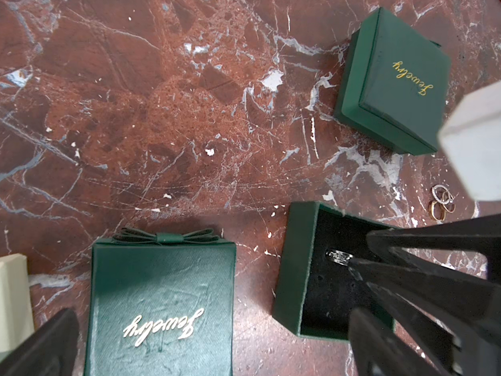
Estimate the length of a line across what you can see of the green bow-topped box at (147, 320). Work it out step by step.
True span ≈ 8.1 cm
Edges: (89, 319), (232, 323)
Span in pixels = √((232 − 89)² + (323 − 319)²) = 143 px
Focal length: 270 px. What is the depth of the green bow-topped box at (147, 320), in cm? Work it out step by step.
Depth = focal length × true span / span in pixels = 270 × 8.1 / 143 = 15.3 cm
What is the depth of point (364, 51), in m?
0.215
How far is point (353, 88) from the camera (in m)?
0.211
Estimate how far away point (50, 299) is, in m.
0.153
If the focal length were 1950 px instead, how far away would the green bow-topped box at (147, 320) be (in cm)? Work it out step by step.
Depth = focal length × true span / span in pixels = 1950 × 8.1 / 143 = 110.5 cm
